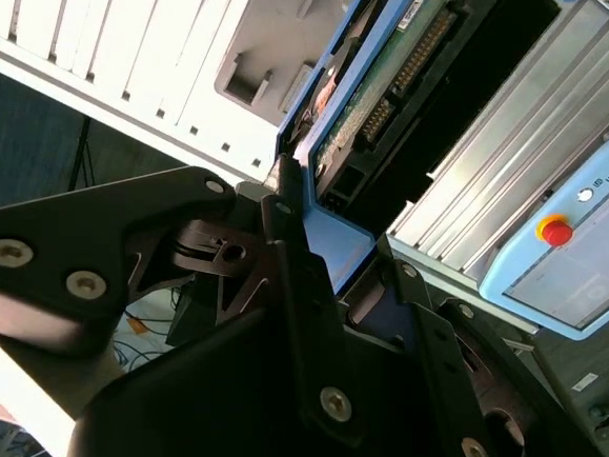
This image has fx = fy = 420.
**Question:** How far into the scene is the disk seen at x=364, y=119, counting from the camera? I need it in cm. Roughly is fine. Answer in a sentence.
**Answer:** Along the camera's viewing axis, the disk seen at x=364, y=119 is 13 cm out.

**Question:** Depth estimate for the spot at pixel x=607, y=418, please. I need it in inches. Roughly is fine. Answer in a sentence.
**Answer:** From where the picture was taken, the spot at pixel x=607, y=418 is about 81 in away.

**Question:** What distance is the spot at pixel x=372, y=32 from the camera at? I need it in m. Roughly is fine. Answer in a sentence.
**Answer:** The depth of the spot at pixel x=372, y=32 is 0.15 m.

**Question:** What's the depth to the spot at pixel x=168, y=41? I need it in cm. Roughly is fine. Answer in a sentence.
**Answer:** Along the camera's viewing axis, the spot at pixel x=168, y=41 is 42 cm out.

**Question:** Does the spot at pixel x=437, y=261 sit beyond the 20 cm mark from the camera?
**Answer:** Yes

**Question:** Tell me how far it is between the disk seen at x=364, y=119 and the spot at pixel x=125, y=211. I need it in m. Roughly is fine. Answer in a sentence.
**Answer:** Taking depth into account, the disk seen at x=364, y=119 and the spot at pixel x=125, y=211 are 0.08 m apart.

